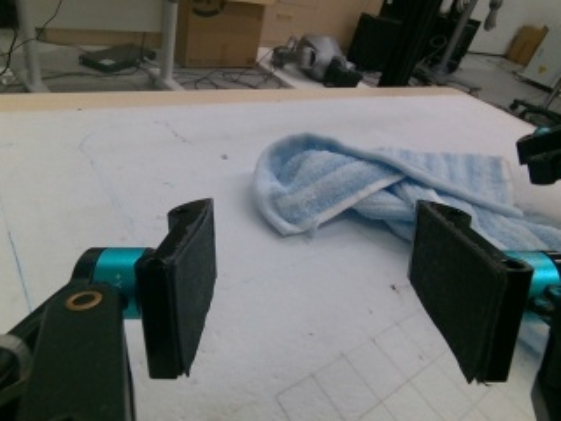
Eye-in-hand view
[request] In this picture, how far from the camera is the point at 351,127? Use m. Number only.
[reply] 0.40
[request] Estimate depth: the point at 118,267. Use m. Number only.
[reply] 0.08
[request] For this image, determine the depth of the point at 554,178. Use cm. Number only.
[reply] 30
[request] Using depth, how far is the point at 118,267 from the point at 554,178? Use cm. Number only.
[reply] 33
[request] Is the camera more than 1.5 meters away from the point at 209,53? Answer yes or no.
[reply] Yes.
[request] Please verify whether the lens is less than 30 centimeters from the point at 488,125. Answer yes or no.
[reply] No.
